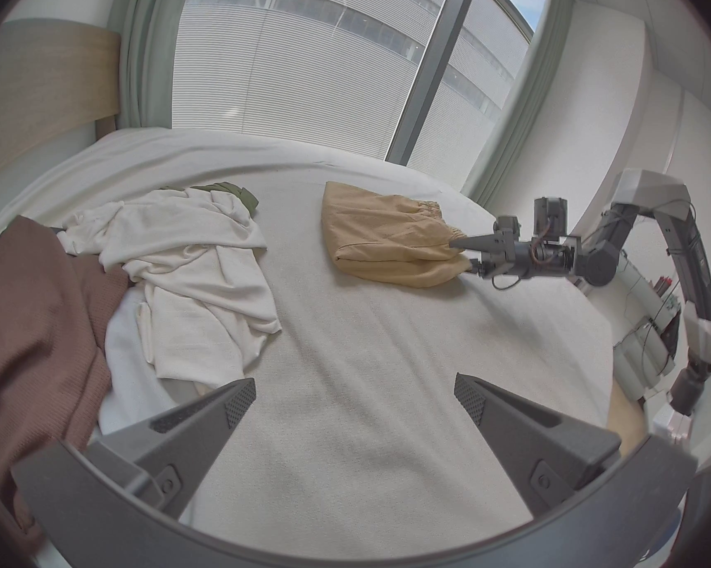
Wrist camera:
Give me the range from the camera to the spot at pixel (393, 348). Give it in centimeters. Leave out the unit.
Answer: 22.1
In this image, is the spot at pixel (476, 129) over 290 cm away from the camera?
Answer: no
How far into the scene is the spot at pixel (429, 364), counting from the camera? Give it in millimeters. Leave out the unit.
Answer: 218
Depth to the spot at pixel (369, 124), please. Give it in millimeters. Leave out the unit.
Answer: 1097
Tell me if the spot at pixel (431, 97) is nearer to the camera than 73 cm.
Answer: no
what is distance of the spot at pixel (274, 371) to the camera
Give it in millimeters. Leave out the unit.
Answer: 164
